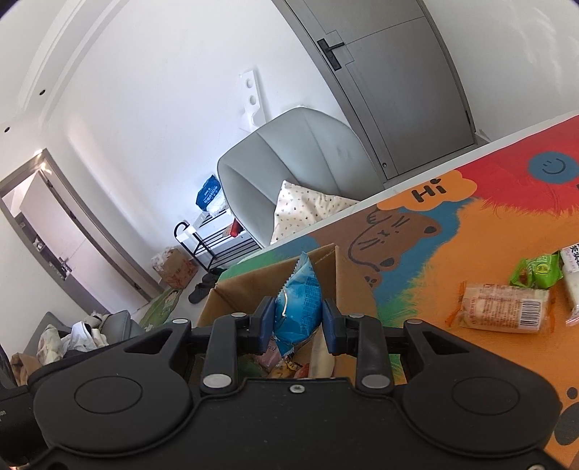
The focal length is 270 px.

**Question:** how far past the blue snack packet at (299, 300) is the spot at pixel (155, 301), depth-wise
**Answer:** about 7.8 feet

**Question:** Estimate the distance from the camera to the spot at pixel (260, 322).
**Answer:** about 0.3 feet

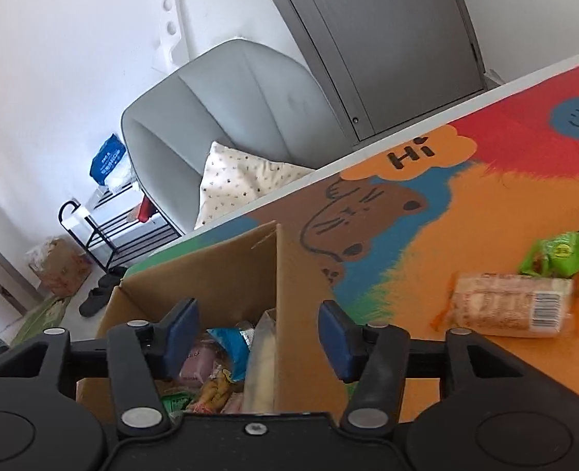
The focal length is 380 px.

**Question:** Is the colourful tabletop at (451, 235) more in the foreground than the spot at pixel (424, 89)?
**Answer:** yep

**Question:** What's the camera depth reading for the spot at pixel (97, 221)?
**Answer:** about 7.1 feet

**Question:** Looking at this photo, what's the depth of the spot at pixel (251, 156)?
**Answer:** about 2.7 feet

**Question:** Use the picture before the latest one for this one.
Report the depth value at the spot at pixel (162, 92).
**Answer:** about 5.1 feet

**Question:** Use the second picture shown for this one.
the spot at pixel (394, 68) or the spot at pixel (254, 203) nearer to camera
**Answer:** the spot at pixel (254, 203)

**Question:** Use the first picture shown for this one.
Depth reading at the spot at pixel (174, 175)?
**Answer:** about 6.4 feet

